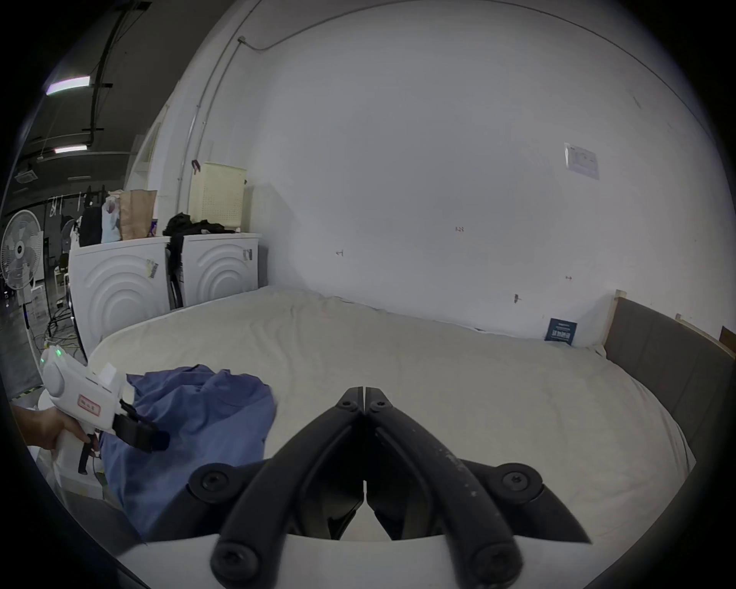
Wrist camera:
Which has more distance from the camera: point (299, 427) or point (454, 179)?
point (454, 179)
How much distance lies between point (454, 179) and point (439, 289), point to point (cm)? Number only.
55.4
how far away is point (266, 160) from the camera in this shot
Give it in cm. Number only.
135.4
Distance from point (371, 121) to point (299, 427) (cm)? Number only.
141.9
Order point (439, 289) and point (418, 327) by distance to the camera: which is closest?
point (418, 327)
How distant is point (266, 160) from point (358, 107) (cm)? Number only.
81.4
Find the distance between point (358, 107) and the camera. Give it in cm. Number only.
100.3
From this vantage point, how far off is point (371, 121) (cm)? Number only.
99.8
